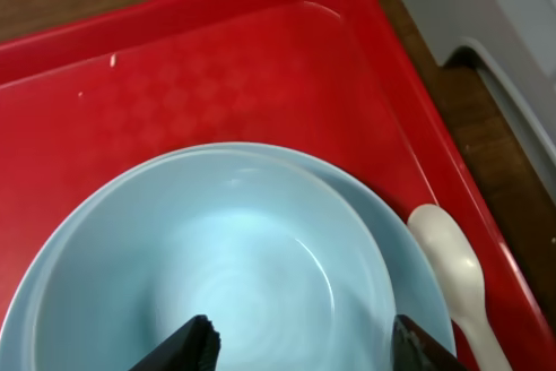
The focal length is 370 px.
What side-to-side motion aligns the claw with the light blue plate seen at (418, 295) (centimeters)? -> right: 4.9
how far in front of the tool tip is the light blue plate seen at (418, 295), along the approach
In centimeters, please. -> 5.2
